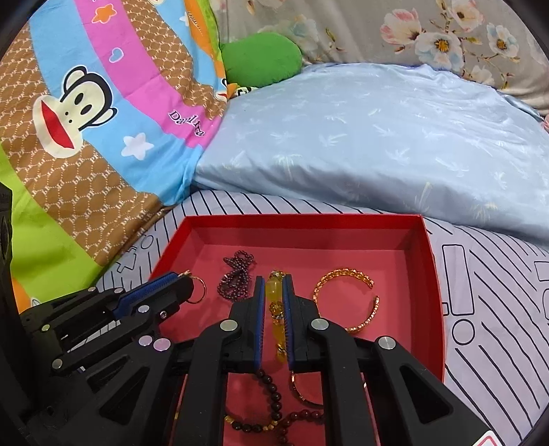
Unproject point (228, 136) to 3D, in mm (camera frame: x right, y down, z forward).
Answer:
(-88, -166, 386)

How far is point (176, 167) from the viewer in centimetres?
34.6

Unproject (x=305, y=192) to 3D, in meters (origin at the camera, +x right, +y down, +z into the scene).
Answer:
(0.040, -0.039, 0.276)

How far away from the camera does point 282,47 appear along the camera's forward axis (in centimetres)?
67.6

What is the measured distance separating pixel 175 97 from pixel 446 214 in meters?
0.56

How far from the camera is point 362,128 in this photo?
0.30 metres

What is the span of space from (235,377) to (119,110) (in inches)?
19.04

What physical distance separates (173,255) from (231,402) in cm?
15.4

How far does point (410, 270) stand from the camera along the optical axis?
0.533 feet

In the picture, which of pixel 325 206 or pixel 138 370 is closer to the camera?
pixel 138 370

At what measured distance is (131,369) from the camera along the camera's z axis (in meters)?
0.04

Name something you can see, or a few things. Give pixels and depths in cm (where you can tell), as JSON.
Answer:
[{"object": "yellow bead bracelet", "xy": [277, 309]}, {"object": "dark purple bead necklace", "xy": [236, 274]}, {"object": "gold bangle", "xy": [347, 299]}, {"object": "small gold ring charm", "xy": [197, 292]}, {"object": "red tray", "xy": [301, 220], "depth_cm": 19.0}]

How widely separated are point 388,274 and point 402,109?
0.35m

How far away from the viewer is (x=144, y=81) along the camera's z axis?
1.167 feet

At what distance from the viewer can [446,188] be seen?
7.22 inches

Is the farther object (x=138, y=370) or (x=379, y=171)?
(x=379, y=171)

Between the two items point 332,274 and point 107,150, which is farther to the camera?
point 107,150

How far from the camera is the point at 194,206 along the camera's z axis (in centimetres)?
32.2
